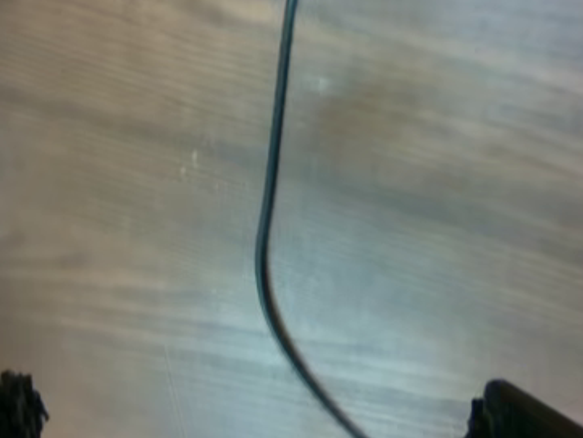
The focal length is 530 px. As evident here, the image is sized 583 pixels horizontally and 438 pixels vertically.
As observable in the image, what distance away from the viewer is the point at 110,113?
0.28 meters

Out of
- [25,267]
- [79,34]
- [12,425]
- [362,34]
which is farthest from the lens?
[25,267]

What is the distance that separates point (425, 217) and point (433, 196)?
11 millimetres

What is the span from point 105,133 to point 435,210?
0.18 metres

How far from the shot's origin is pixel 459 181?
0.25 m

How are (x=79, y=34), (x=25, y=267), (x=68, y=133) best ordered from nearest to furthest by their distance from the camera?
(x=79, y=34), (x=68, y=133), (x=25, y=267)

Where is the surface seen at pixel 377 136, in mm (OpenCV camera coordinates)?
(40, -39, 252)

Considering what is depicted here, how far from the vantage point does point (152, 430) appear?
345mm

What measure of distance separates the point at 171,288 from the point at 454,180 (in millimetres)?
167

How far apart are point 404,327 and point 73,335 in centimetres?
20.8

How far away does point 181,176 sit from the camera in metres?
0.28

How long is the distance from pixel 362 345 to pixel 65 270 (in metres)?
0.18

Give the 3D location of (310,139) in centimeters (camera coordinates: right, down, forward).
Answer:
(0.9, -3.9, 25.9)

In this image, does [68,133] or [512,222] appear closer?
[512,222]

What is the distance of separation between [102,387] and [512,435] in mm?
314

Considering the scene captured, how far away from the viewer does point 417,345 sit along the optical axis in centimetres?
28.3

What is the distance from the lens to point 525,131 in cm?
23.7

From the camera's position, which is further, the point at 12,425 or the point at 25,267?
the point at 25,267

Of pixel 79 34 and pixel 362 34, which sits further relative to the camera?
pixel 79 34

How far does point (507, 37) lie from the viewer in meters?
0.23

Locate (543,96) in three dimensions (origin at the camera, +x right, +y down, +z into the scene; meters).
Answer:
(0.109, -0.053, 0.231)

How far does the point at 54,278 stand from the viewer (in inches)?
12.66

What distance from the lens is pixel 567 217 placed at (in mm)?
246
